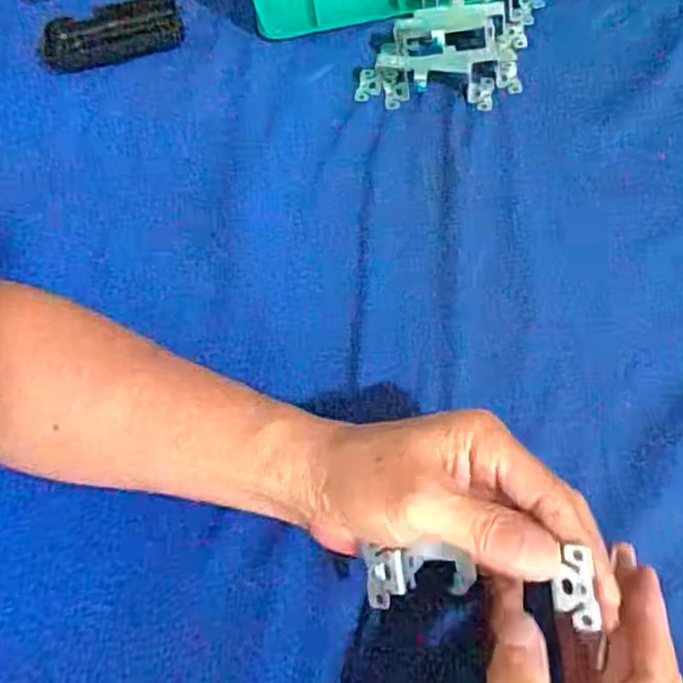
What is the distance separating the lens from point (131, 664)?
389 millimetres

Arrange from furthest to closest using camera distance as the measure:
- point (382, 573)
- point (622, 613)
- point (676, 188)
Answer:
point (676, 188) > point (382, 573) > point (622, 613)

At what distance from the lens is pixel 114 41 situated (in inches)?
22.22

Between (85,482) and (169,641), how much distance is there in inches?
3.65

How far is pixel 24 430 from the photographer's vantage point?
37.3 cm

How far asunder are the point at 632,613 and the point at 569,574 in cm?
3.0

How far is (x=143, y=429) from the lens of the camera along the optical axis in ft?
1.180

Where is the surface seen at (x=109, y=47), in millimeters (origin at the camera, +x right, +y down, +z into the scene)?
(-195, -251, 565)

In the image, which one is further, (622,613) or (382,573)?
(382,573)

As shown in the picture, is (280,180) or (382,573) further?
(280,180)

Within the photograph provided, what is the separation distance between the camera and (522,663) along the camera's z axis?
27.7 centimetres

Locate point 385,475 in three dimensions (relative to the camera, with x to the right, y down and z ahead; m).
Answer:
(0.020, 0.054, 0.298)

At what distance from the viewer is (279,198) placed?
1.802 ft

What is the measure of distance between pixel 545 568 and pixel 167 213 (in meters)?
0.419

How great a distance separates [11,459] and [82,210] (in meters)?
0.253

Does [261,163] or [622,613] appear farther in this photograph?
[261,163]

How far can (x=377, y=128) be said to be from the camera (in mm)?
509

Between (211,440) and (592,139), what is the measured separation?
0.335 meters

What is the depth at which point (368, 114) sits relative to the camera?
20.05 inches

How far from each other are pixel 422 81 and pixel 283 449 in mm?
289

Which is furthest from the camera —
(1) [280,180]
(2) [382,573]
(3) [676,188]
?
(1) [280,180]

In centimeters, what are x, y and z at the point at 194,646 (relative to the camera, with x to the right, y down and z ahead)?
(-7.2, 15.2, 38.8)

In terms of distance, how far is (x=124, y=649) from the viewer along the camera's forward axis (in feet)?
1.284
